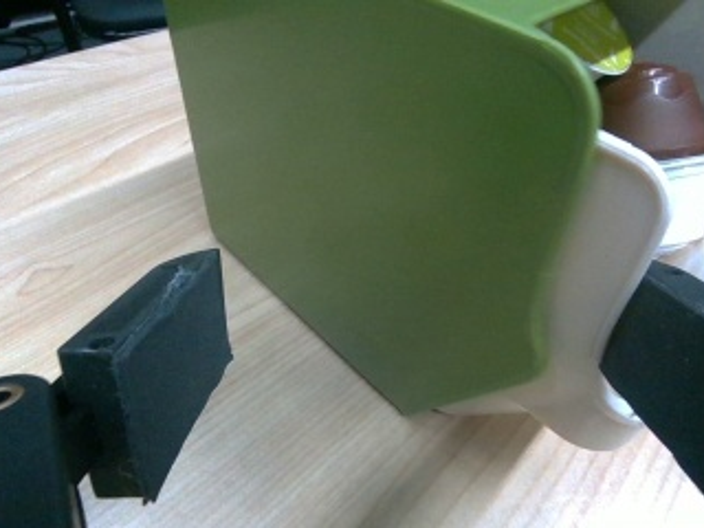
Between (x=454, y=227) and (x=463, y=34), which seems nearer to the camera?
(x=463, y=34)

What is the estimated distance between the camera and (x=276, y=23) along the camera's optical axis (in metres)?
0.114

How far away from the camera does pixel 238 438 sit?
0.157 m

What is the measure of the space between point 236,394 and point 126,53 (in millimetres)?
282

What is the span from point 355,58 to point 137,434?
8.1cm

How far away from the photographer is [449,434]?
6.36 inches

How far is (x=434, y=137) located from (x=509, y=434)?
0.115 metres

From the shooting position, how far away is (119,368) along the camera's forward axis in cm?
6.5

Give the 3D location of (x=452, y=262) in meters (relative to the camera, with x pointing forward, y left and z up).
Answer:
(0.108, -0.023, 0.000)

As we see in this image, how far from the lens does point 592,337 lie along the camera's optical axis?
0.286 ft

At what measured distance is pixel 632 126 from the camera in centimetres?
17.4

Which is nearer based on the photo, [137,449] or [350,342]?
[137,449]

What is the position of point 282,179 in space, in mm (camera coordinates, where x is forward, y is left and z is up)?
(147, 21, 26)

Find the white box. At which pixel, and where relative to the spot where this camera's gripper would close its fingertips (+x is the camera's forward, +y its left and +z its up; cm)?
(628, 232), offset (-4.1, -2.9, 1.2)

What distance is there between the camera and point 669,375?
0.071 meters

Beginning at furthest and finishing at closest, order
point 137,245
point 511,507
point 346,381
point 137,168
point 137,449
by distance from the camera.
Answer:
point 137,168, point 137,245, point 346,381, point 511,507, point 137,449

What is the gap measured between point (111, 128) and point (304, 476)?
0.225 metres

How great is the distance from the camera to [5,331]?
0.590 feet
